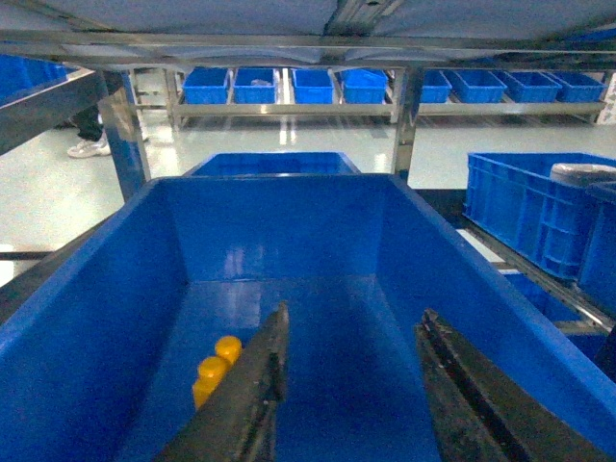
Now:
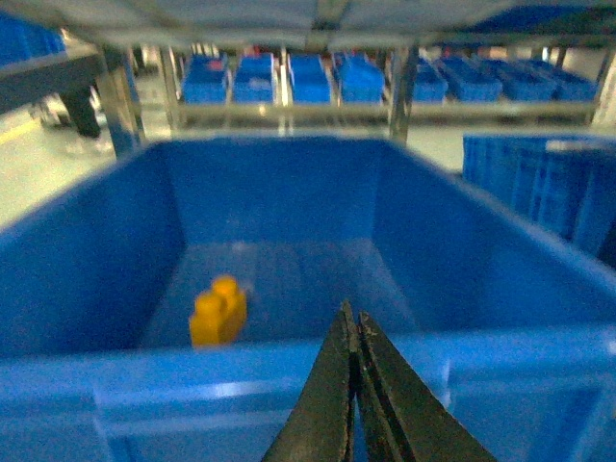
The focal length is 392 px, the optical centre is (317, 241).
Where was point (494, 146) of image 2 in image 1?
[499, 167]
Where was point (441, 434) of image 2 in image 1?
on the gripper
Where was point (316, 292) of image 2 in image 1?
[320, 338]
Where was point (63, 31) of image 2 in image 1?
[64, 62]
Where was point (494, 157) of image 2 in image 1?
[499, 179]
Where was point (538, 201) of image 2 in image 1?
[545, 231]
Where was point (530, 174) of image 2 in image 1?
[537, 204]
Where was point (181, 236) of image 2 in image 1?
[183, 273]
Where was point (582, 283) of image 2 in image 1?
[602, 411]
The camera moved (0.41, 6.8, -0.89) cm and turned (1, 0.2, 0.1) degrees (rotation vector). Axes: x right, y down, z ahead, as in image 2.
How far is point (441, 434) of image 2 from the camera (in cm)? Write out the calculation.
Match in image 1: it moves with the camera, so can't triangulate
Depth ≈ 6.3 cm
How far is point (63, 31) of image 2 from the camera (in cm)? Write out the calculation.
Match in image 1: (64, 62)
Lens distortion: small
Without the rotation = (64, 62) rotated by (-1, -0.2, -0.1) degrees = (64, 70)
Parallax in y = 70 - 31 = 39 px
Pixels from centre = 70 - 241 = -171 px
Depth = (focal length * move down - pixels from centre * move ahead) / parallax = (392 * 6.8 - (-171) * (-0.89)) / 39 = (2665.6 - 152.19) / 39 = 2513.41 / 39 = 64.4 cm
